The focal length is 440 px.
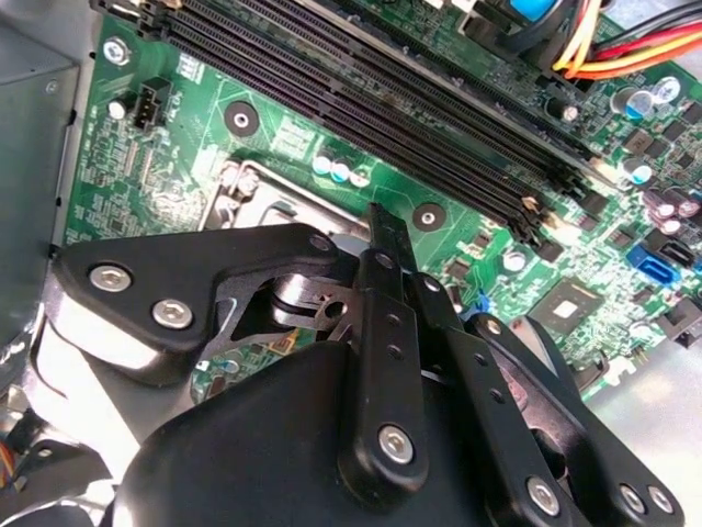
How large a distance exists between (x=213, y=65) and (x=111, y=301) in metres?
0.095

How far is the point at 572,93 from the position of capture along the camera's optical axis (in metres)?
0.120

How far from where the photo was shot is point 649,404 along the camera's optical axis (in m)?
0.205

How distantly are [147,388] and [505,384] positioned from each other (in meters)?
0.070

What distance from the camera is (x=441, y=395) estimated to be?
91mm

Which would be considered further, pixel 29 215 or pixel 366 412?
pixel 29 215

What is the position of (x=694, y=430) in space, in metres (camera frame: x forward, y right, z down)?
(0.210, 0.169, 0.084)

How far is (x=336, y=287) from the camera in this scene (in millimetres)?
116

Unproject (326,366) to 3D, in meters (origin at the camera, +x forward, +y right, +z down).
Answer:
(0.084, -0.005, 0.021)

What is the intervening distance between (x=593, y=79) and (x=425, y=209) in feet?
0.224

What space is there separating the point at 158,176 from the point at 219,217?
0.027 m

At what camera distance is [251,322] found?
111mm

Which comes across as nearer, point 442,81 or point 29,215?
point 442,81

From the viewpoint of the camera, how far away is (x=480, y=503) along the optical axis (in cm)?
7.0

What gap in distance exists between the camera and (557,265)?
172 mm

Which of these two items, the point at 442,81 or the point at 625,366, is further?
the point at 625,366

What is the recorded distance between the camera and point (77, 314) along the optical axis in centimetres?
6.8

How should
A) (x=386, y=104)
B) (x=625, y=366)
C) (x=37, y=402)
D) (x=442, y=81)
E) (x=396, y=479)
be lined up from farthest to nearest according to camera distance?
(x=625, y=366) → (x=386, y=104) → (x=442, y=81) → (x=37, y=402) → (x=396, y=479)

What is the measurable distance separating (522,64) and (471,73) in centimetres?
1.6

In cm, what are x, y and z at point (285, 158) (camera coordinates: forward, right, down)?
(15.6, -2.3, -3.6)

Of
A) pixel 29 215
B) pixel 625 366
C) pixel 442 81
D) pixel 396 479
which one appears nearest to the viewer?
pixel 396 479

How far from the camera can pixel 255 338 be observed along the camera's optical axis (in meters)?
0.112

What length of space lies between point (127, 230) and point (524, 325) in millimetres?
160
